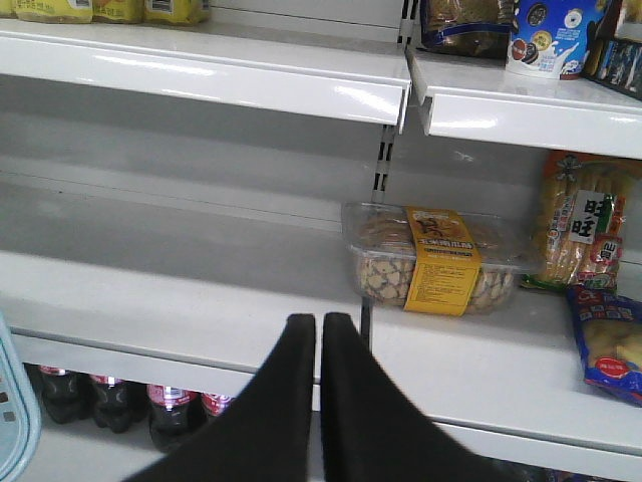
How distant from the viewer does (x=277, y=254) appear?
728mm

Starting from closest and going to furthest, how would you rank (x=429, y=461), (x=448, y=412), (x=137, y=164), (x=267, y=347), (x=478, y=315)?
1. (x=429, y=461)
2. (x=448, y=412)
3. (x=267, y=347)
4. (x=478, y=315)
5. (x=137, y=164)

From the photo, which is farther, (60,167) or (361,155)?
(60,167)

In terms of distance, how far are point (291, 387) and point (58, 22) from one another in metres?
0.511

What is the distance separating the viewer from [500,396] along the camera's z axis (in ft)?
1.649

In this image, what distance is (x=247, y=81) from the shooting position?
0.370 meters

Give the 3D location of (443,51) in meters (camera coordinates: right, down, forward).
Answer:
(0.140, -0.206, 0.573)

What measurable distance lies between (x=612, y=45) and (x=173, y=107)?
0.586 metres

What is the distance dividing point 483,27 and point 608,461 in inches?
17.91

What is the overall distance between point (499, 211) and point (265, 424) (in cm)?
74.1

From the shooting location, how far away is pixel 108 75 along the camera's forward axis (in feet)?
1.251

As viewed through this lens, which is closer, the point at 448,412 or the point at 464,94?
the point at 464,94

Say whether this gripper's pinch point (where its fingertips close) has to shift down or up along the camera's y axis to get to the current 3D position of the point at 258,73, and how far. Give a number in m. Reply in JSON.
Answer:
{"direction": "up", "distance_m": 0.146}

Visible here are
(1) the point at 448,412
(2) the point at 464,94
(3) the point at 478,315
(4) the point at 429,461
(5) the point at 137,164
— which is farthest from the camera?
(5) the point at 137,164

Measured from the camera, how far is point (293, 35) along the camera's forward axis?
2.047 feet

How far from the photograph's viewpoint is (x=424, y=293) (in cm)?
59.6

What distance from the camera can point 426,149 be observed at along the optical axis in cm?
73.3

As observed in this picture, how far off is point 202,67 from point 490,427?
16.00 inches

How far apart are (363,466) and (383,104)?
0.329m

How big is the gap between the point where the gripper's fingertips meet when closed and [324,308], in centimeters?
50.1

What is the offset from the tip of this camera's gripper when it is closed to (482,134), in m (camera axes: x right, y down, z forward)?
(0.109, -0.095, 0.219)

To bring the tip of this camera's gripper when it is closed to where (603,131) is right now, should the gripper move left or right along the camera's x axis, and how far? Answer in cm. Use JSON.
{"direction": "right", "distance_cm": 18.8}

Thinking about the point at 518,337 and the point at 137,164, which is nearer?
the point at 518,337

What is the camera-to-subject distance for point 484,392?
50.5 cm

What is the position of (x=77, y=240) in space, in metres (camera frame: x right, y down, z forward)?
(-0.354, 0.016, 0.715)

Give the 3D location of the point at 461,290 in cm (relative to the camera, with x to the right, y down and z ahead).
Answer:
(16.5, 7.3, 58.8)

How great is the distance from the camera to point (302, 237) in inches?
30.92
